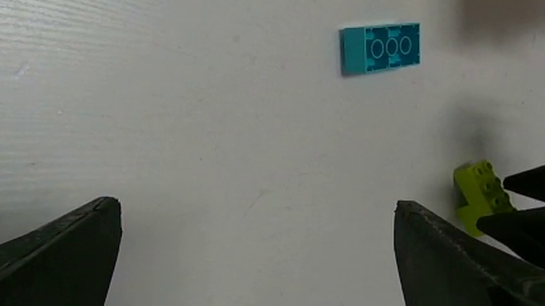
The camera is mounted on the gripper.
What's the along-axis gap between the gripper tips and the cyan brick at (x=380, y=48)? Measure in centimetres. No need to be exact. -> I'd say 20 cm.
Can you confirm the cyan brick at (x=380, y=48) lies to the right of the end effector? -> Yes
